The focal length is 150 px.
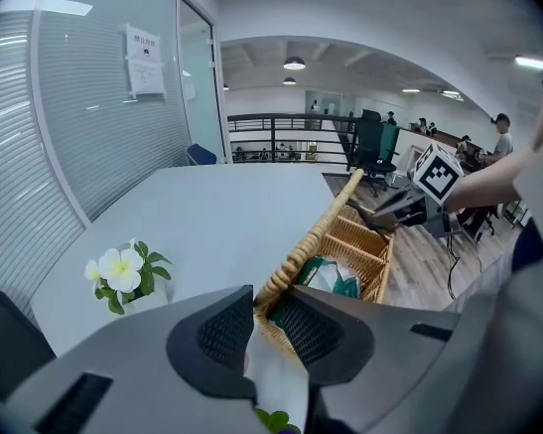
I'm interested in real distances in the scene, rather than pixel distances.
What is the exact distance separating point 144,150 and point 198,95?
1.054 metres

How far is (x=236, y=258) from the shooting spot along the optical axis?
12.60 inches

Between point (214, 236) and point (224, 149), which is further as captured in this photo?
point (224, 149)

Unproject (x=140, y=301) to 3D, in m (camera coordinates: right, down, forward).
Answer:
(-0.199, 0.132, 0.167)

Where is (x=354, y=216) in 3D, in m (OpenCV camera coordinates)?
(0.196, -0.002, 0.329)

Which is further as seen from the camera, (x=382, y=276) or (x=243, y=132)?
(x=243, y=132)

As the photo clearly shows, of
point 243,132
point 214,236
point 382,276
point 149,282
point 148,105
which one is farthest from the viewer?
point 243,132

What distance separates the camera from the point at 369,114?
5.490 feet

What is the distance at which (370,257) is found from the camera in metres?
0.223

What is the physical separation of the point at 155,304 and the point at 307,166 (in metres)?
0.809

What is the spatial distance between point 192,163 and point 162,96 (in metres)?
0.557

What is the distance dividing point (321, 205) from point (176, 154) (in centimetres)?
115.4

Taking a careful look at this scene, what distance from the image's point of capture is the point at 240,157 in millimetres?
2556

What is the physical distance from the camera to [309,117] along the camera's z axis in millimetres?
2078

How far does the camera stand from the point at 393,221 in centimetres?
25.4

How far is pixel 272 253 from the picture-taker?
0.332 meters

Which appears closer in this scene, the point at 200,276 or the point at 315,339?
the point at 315,339

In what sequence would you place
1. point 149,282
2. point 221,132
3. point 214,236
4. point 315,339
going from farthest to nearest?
point 221,132 → point 214,236 → point 149,282 → point 315,339

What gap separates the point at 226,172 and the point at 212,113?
1.581 meters

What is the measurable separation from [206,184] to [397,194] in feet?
2.158

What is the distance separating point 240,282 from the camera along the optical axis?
0.907 feet

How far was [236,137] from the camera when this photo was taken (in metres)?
2.335

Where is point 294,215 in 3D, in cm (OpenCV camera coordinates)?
(6.7, -0.6, 43.7)
